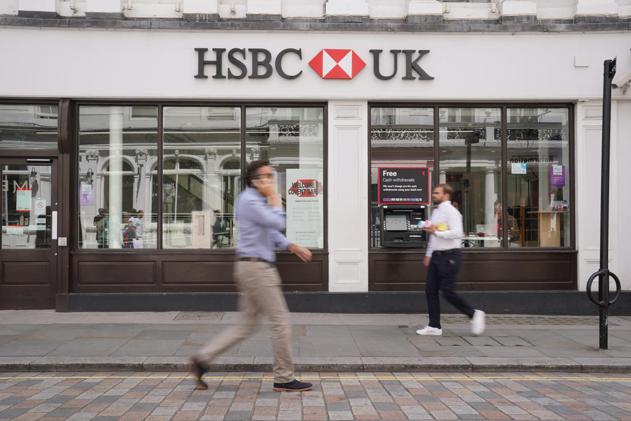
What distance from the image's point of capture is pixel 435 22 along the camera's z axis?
29.0ft

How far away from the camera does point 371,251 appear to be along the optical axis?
29.2 feet

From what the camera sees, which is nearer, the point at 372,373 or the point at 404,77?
the point at 372,373

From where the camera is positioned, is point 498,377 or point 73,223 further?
point 73,223

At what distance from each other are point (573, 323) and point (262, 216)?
6019 mm

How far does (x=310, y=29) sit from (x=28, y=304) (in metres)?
6.64

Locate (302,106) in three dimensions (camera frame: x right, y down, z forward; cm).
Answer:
(-23, -182, 912)

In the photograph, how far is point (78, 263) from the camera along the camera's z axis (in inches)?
347

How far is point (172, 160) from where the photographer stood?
9164 millimetres

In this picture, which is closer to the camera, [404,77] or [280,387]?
[280,387]

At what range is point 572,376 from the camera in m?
5.59

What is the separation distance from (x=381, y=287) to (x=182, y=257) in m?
3.44

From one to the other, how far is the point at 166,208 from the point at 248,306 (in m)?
4.86

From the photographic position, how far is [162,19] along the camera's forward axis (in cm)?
871

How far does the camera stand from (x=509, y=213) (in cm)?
923

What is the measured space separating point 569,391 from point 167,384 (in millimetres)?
3870

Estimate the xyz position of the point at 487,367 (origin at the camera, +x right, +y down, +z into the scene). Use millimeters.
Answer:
(1900, 1726, 5734)

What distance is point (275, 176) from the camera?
915cm

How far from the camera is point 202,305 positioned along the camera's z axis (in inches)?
344

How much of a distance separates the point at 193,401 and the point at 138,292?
15.3ft

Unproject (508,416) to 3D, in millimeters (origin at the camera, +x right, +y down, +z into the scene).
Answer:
(1558, 1660, 4207)
